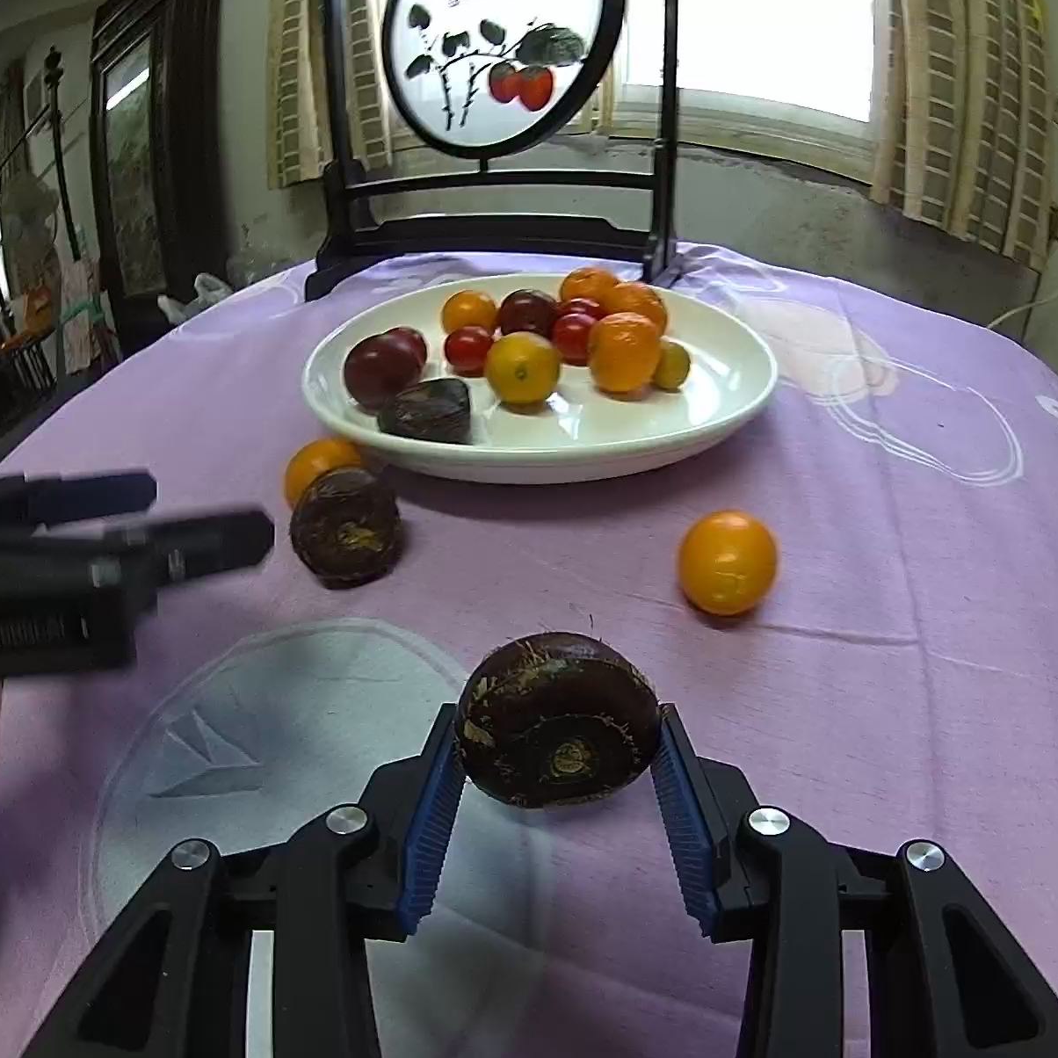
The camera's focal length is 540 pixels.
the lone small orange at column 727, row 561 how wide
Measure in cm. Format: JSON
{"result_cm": 3.4}
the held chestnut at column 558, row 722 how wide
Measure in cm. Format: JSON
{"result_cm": 4.0}
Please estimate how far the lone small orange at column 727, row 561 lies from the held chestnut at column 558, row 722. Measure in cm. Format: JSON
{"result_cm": 9.2}
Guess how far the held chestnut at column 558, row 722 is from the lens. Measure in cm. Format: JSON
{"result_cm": 9.9}
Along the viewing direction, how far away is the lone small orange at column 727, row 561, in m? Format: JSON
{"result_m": 0.166}
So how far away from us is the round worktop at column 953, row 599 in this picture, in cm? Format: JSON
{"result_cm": 18.2}
